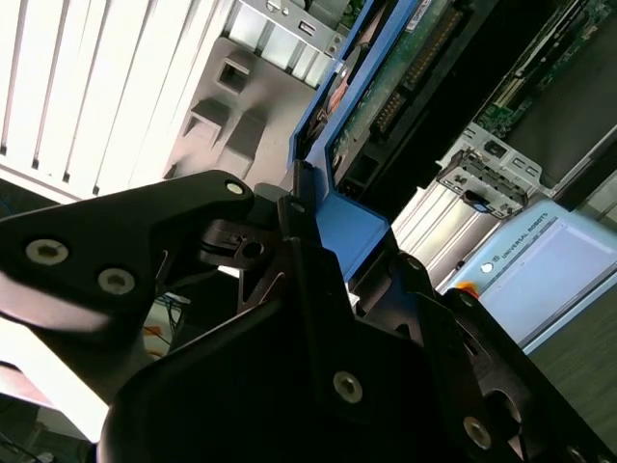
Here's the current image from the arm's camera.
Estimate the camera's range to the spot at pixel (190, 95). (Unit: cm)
45.4 centimetres
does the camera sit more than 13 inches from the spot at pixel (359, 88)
no
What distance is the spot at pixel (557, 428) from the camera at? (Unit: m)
0.086 metres
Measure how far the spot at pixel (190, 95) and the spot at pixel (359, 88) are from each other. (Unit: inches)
14.1 inches
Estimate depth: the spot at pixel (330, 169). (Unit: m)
0.147 metres
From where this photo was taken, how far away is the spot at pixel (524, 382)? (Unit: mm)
97 millimetres
